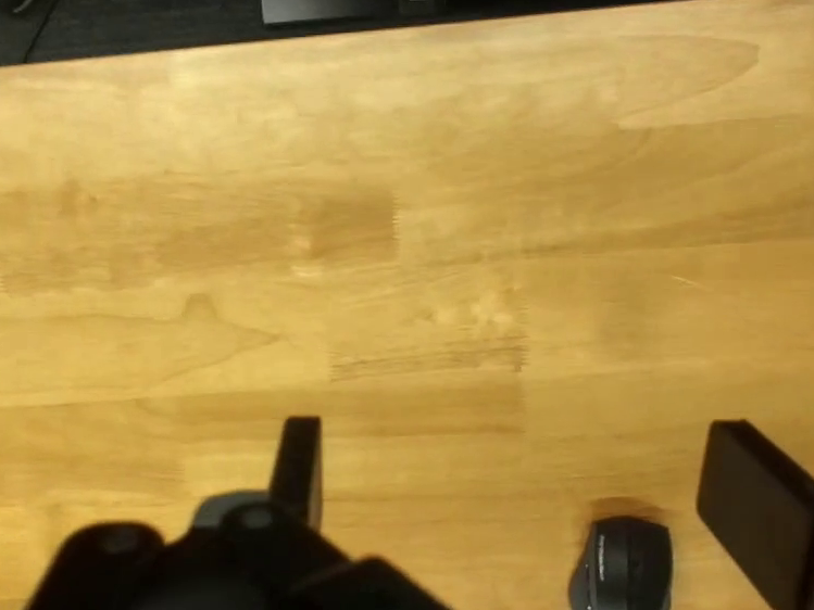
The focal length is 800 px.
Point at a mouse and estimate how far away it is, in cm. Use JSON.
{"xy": [622, 569], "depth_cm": 56.7}
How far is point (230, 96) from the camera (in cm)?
51.7
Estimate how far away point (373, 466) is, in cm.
57.0
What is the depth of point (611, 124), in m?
0.51
